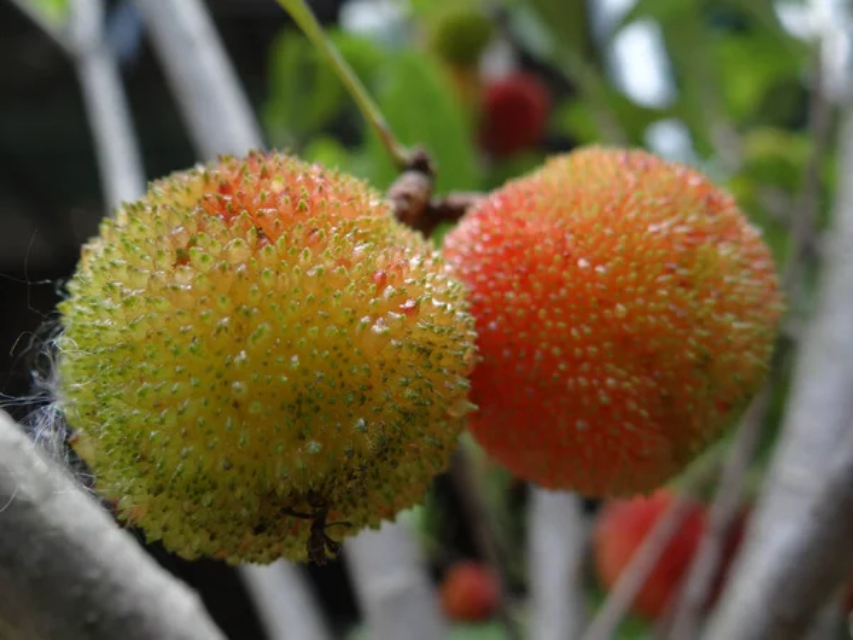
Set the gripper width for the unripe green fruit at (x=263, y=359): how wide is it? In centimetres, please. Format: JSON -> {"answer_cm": 2.0}
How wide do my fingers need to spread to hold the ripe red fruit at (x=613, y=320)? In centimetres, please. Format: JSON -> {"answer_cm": 2.0}
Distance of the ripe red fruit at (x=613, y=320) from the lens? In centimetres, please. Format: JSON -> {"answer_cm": 7.1}
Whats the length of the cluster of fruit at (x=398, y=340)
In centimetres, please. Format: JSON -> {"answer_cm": 3.8}
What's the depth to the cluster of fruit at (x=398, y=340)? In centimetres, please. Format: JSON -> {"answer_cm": 6.4}
